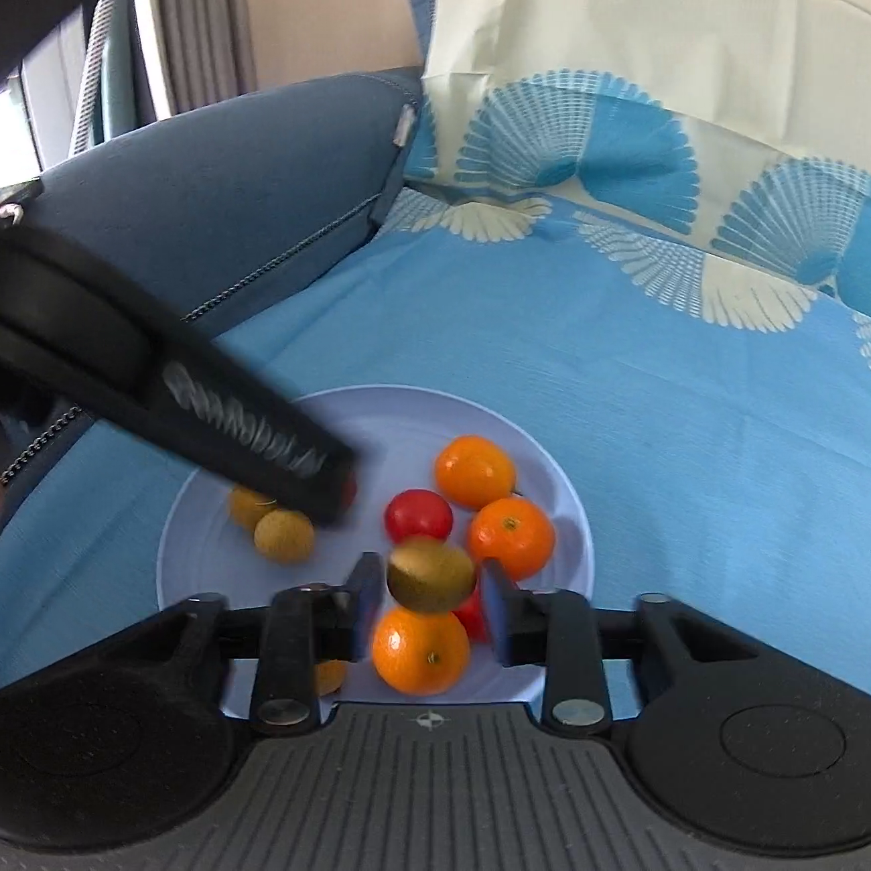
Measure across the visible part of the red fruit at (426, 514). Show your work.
Actual size: about 3.0 cm
Opposite edges: (384, 518), (452, 512)
Size in pixels = sqrt((452 - 384)^2 + (518 - 512)^2) = 68 px
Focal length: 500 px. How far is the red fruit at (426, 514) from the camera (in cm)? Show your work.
Depth = focal length * actual size / size in pixels = 500 * 3.0 / 68 = 22.1 cm
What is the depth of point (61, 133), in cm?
62.5
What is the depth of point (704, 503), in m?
0.251
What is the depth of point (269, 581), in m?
0.214
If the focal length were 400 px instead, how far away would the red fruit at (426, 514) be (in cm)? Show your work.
Depth = focal length * actual size / size in pixels = 400 * 3.0 / 68 = 17.6 cm
